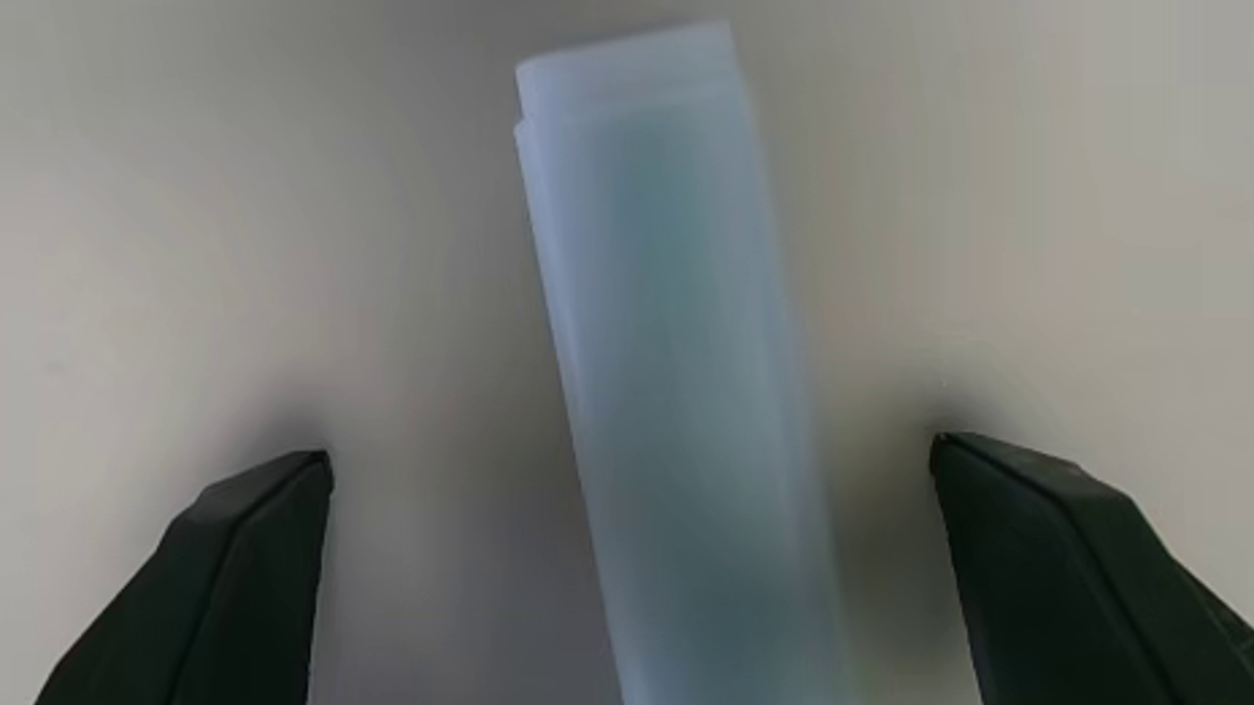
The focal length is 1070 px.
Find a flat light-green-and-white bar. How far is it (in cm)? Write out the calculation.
Position in the image: (687, 519)
Opposite edges: (584, 493), (812, 450)
Span in the image = √((812 − 584)² + (493 − 450)²) = 232 px
Physical span ≈ 2.6 cm
Distance = focal length × physical span / span in the image = 1070 × 2.6 / 232 = 12.0 cm
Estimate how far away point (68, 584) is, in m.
0.123
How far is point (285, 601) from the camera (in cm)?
10.6
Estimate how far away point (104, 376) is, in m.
0.119
